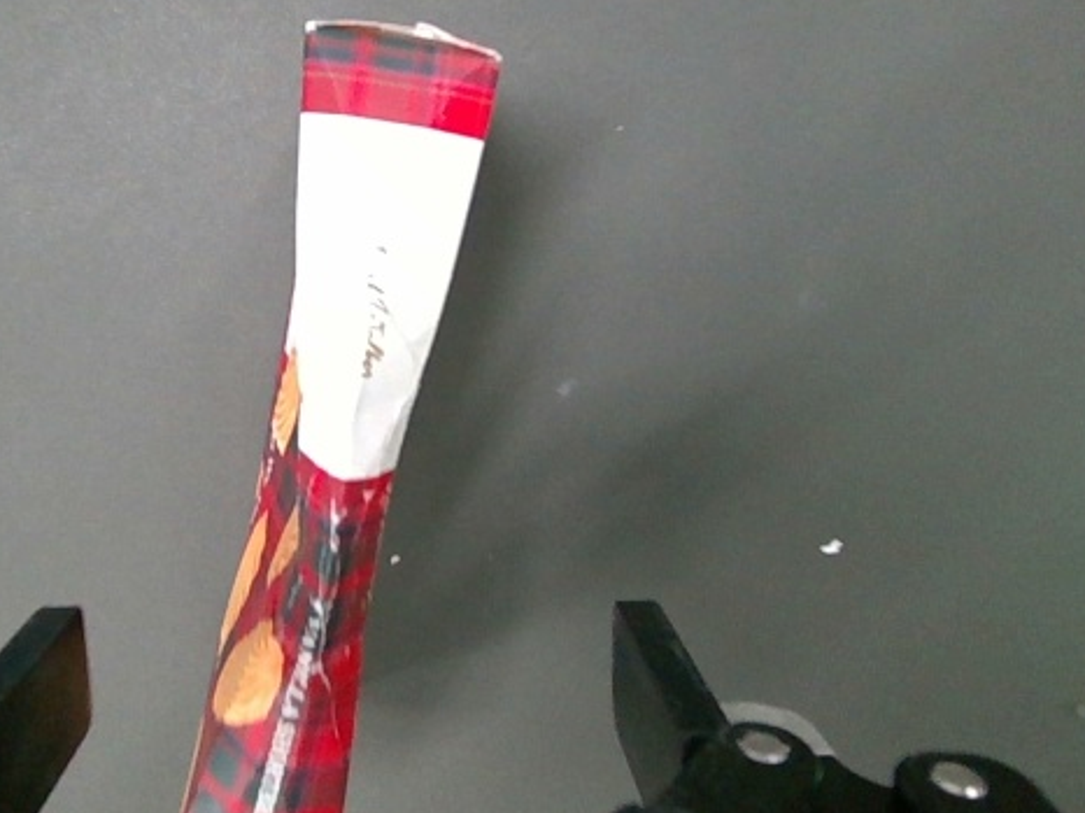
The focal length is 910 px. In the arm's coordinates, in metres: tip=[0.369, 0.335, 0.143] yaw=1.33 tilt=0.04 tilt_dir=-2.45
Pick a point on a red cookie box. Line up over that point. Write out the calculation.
Red cookie box: pixel (343, 453)
Spot straight below the gripper: (356, 549)
Gap right in the picture ≈ -0.002 m
Gap up in the picture ≈ 0.021 m
Picture right, in the arm's axes = (cos(yaw), sin(yaw)) = (cos(1.33), sin(1.33)) = (0.238, 0.971)
Picture up, in the arm's axes = (-sin(yaw), cos(yaw)) = (-0.971, 0.238)
Move = gap right * picture right + gap up * picture up = -0.002 * (0.238, 0.971) + 0.021 * (-0.971, 0.238) = (-0.021, 0.003) m
New position = tip + move = (0.369, 0.335) + (-0.021, 0.003) = (0.348, 0.338) m
Length of the move = sqrt((-0.021)^2 + 0.003^2) = 0.021 m
Lined up to begin with (within 0.02 m)? 0.021 >= 0.02, so no
